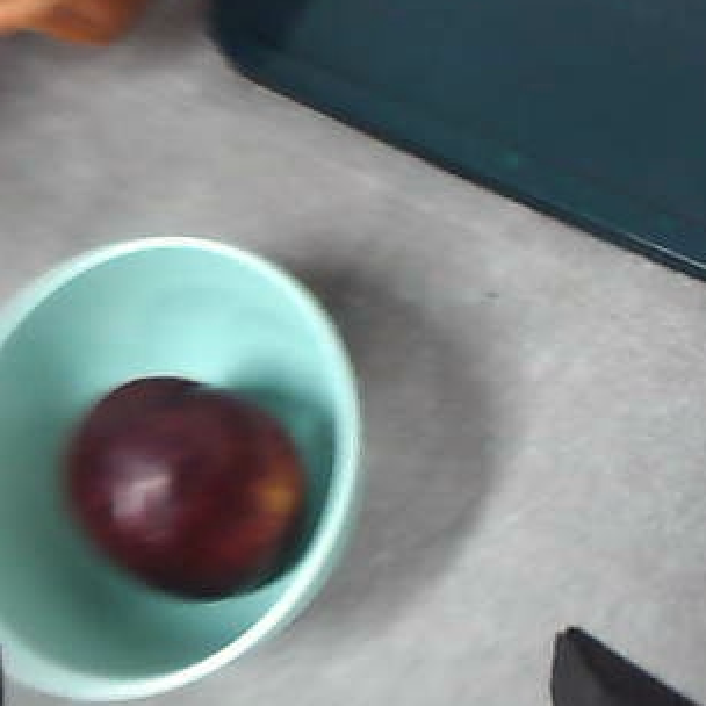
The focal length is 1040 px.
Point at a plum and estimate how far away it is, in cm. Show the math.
Location: (189, 488)
Endpoints: (69, 452), (301, 525)
Size in pixels = √((301 - 69)² + (525 - 452)²) = 243 px
Real size ≈ 6.6 cm
Distance = focal length × real size / size in pixels = 1040 × 6.6 / 243 = 28.2 cm
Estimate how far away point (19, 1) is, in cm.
32.3
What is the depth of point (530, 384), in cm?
29.5
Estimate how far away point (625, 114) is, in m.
0.303
